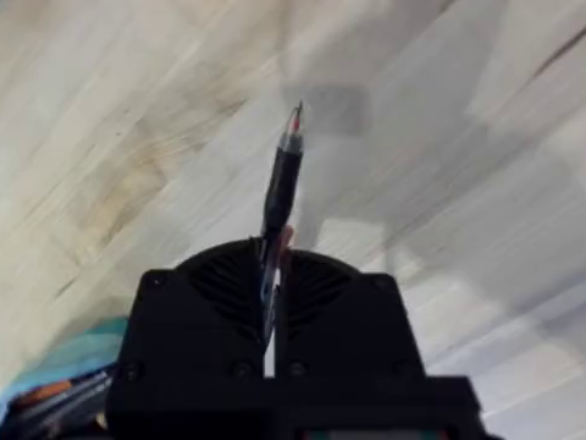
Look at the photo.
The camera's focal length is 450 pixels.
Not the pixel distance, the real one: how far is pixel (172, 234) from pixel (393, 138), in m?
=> My estimate is 0.176 m.
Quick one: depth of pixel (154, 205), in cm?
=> Around 33.3 cm.
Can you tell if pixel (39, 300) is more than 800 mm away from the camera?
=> no
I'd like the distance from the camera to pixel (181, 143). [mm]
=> Depth: 311 mm.
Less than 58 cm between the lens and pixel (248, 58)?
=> yes
